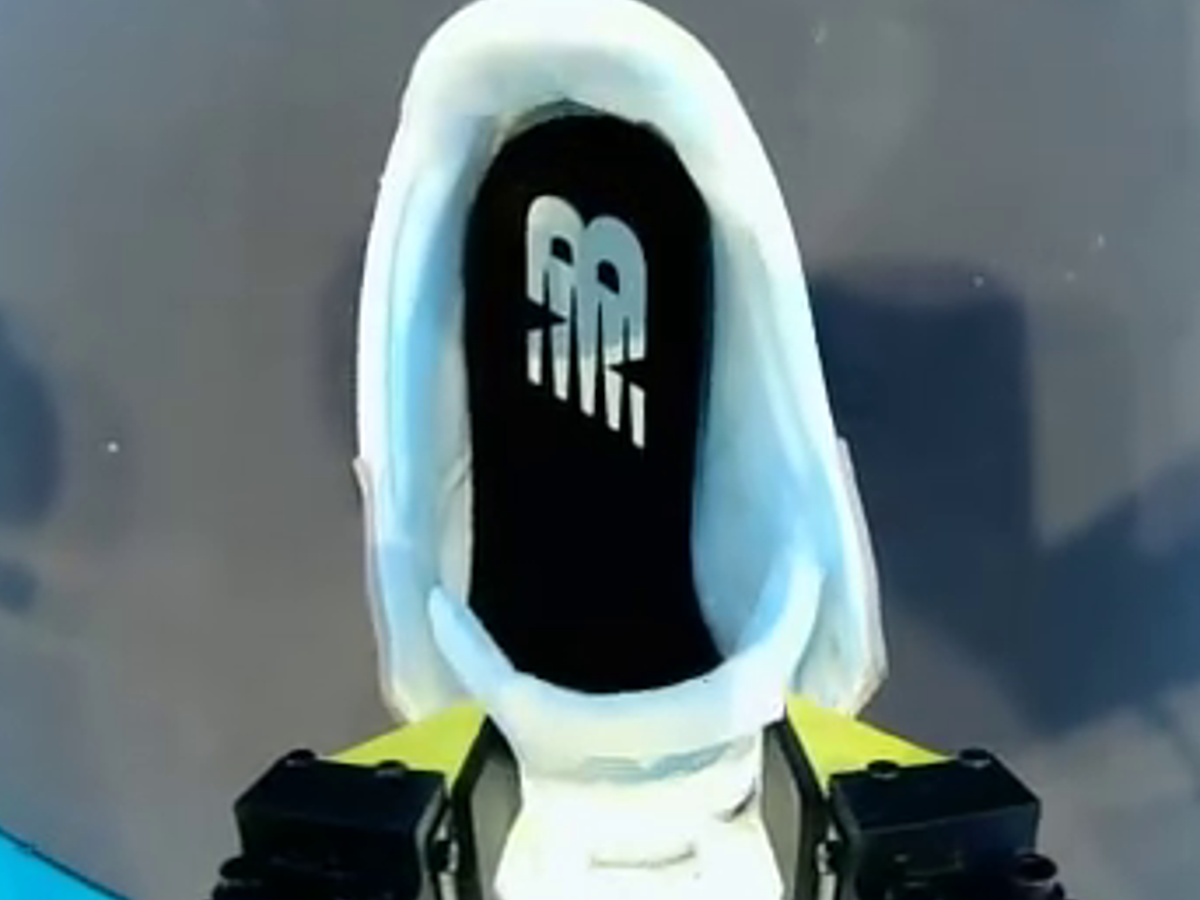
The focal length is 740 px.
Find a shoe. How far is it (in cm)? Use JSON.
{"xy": [620, 555], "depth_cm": 17.9}
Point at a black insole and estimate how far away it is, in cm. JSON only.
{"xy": [589, 222], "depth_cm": 16.8}
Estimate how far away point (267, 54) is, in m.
0.206
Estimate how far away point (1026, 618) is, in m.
0.226
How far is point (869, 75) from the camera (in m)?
0.208
